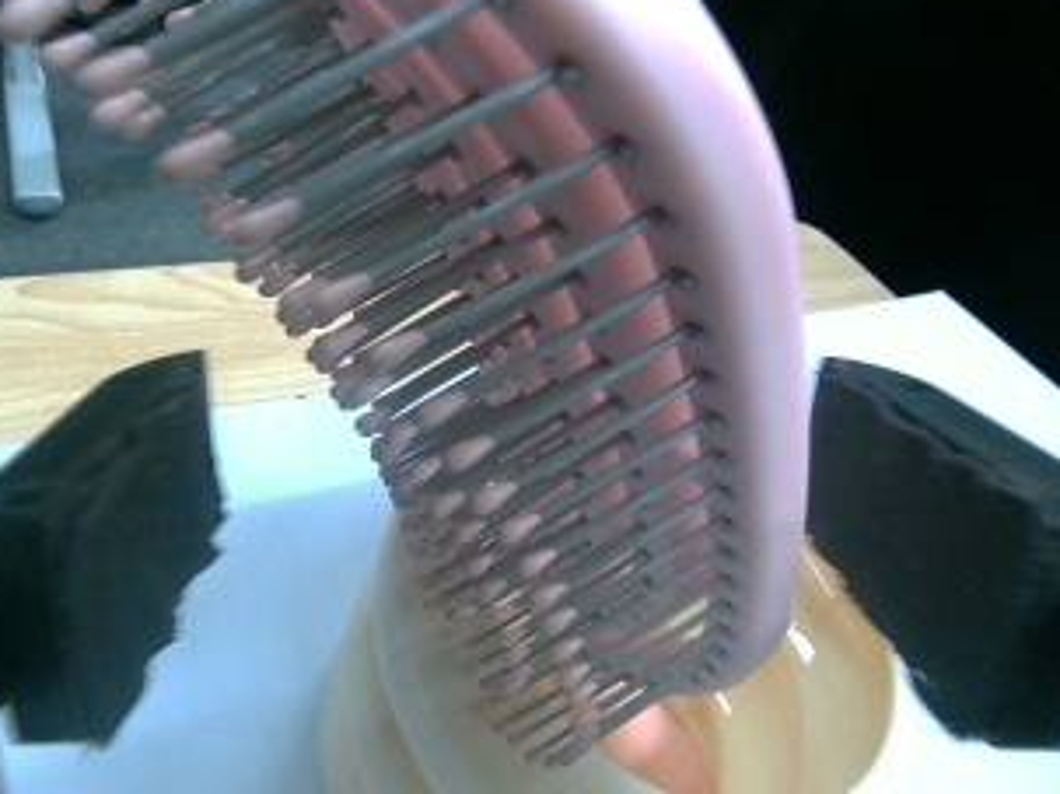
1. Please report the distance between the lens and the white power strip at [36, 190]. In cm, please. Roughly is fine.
118
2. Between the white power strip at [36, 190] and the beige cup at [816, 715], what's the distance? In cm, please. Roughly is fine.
131
